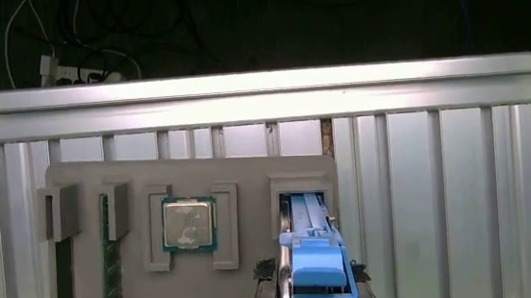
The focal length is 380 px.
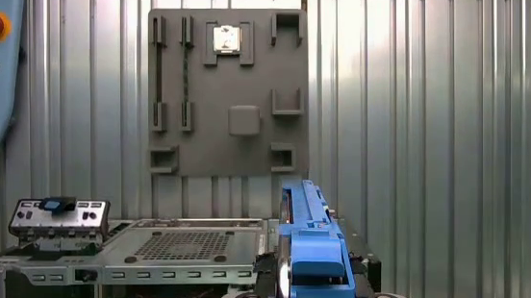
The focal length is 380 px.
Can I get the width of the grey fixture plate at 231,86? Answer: The physical width of the grey fixture plate at 231,86 comes out to 7.9 inches.
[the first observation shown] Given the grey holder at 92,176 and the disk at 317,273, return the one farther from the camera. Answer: When the grey holder at 92,176 and the disk at 317,273 are compared by camera distance, the farther is the grey holder.
